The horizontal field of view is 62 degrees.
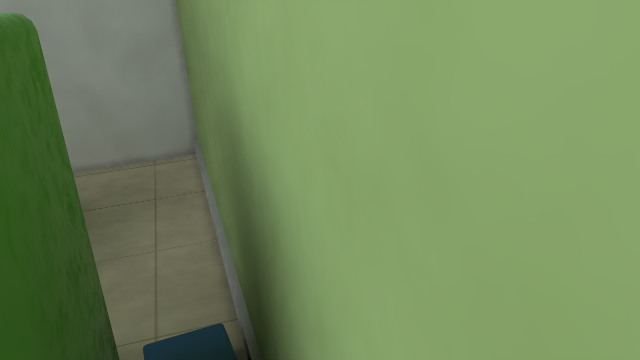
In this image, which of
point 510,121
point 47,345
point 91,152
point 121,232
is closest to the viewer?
point 510,121

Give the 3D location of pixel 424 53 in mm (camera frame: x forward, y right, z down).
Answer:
(184, 36, -44)

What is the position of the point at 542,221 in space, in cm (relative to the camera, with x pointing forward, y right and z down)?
(13.7, 5.7, 1.1)

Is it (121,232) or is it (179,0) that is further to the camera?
(179,0)

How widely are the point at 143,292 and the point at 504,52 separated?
1515mm

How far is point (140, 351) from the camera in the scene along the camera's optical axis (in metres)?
1.260

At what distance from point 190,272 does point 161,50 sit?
4.394 feet

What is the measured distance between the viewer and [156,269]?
162.6cm

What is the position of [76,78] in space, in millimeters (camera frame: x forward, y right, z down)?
(2460, -1127, -470)

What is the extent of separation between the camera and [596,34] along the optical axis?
11.0cm

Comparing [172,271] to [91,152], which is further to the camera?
[91,152]

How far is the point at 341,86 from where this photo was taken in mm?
279

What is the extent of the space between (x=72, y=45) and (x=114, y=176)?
62.0 cm

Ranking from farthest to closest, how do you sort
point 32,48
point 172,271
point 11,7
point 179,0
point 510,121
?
point 11,7 > point 179,0 > point 172,271 > point 32,48 > point 510,121

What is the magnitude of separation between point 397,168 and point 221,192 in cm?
128.3

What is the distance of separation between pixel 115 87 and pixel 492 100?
8.573ft

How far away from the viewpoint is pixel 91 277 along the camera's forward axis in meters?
0.913

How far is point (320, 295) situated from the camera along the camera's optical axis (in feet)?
1.373

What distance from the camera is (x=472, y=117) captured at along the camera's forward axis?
0.161 meters

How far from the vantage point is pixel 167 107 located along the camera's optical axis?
2.617 meters

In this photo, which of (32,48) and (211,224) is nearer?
(32,48)

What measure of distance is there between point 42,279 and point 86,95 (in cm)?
207.7

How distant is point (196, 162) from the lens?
2.597m
